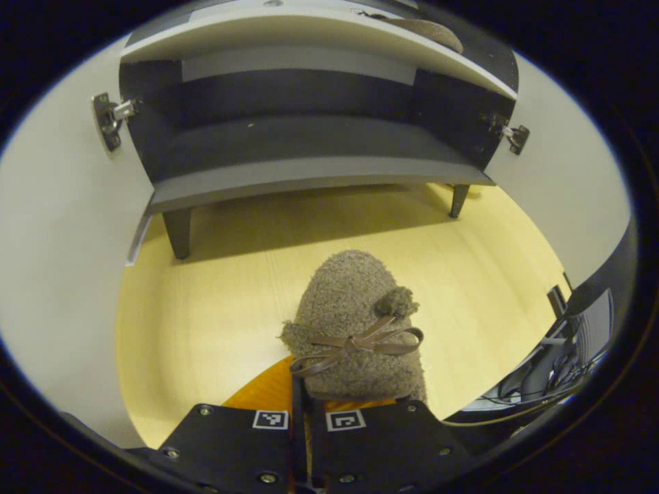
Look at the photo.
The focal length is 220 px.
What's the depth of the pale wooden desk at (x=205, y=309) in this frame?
About 181 millimeters.

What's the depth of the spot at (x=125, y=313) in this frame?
About 154 millimeters.

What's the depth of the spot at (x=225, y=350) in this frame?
About 159 millimeters.

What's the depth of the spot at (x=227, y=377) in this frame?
About 142 millimeters.

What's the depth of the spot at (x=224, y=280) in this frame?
About 203 millimeters.

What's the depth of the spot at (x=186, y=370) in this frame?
About 137 millimeters.

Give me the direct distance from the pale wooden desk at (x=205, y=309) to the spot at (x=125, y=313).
About 110 millimeters.

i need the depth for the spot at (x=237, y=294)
About 196 millimeters.

